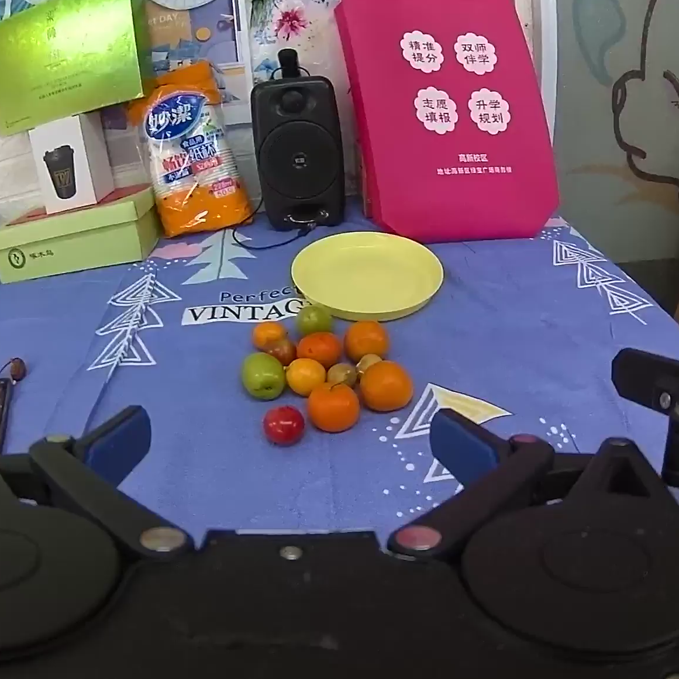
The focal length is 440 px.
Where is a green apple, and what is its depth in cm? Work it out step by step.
Pixel: (261, 372)
Opposite edges: (263, 352), (263, 399)
Size in pixels = 399 - 352 = 47 px
True size ≈ 4.2 cm
Depth = focal length · true size / size in pixels = 440 · 4.2 / 47 = 39.3 cm
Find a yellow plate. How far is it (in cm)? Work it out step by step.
Pixel: (358, 275)
Opposite edges: (292, 276), (443, 276)
Size in pixels = 443 - 292 = 151 px
True size ≈ 18.5 cm
Depth = focal length · true size / size in pixels = 440 · 18.5 / 151 = 53.9 cm
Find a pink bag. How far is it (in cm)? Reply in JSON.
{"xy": [452, 132], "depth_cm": 56.2}
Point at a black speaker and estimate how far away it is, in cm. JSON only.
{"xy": [296, 129], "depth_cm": 59.5}
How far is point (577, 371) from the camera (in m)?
0.35
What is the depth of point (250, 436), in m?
0.35
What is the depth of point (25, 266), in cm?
62.5
